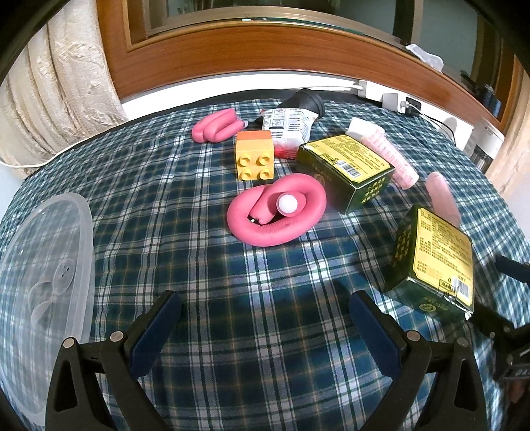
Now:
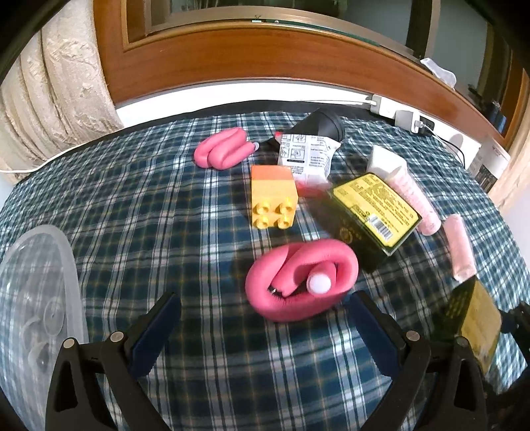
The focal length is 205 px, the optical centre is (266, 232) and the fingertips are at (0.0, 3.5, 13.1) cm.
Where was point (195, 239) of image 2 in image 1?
[190, 192]
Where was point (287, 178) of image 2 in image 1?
[266, 138]
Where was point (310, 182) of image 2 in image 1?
[290, 145]
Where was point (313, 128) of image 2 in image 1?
[295, 105]
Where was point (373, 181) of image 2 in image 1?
[345, 139]
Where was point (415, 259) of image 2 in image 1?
[394, 208]
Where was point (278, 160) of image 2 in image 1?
[262, 129]
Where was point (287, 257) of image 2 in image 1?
[263, 192]
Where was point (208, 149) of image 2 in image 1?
[203, 126]
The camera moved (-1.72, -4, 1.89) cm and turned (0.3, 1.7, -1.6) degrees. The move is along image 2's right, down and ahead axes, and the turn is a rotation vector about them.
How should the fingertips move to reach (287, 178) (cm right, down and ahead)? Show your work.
Match in image 1: (266, 138)
Lens distortion: too large to triangulate
Depth by eye ≈ 13.8 cm
Right of the camera = (x - centre x) * depth / focal length = (287 - 266) * 13.8 / 205 = 1.4 cm
Down from the camera = (y - centre y) * depth / focal length = (178 - 232) * 13.8 / 205 = -3.6 cm
From the fingertips = (right, down, depth) - fingertips = (1.4, -3.6, 13.8) - (0.0, 3.5, 13.1) = (1.4, -7.1, 0.7) cm
Between the fingers? no
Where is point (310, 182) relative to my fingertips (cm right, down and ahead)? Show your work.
Match in image 1: (290, 145)
Lens distortion: too large to triangulate
Depth by eye ≈ 16.1 cm
Right of the camera ≈ 3.7 cm
Down from the camera ≈ -4.1 cm
From the fingertips = (right, down, depth) - fingertips = (3.7, -4.1, 16.1) - (0.0, 3.5, 13.1) = (3.7, -7.6, 3.0) cm
Between the fingers? no
